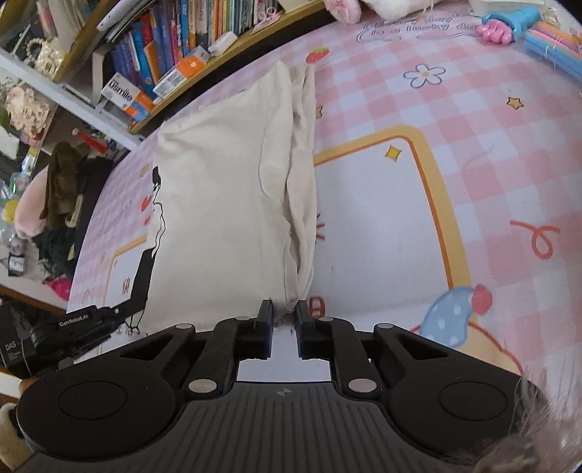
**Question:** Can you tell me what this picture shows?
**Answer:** A black gripper is at the edge of a partly folded off-white cloth on a table with a pink checked, cartoon-patterned cover, with a row of books and assorted clutter beyond it.

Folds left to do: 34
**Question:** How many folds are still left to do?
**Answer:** There are 34 folds left to do.

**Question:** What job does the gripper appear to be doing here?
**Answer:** It appears to be folding or spreading out a cloth on the table.

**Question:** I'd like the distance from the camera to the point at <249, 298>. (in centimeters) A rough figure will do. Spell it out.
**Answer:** Eighteen centimetres

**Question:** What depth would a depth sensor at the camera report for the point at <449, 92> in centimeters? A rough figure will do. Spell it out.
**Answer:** Eighteen centimetres

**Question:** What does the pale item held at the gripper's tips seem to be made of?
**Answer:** It seems to be made of soft fabric.

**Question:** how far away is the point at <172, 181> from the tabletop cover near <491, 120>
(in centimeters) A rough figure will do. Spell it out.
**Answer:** Thirty-five centimetres

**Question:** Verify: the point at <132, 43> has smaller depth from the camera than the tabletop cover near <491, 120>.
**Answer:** Nope

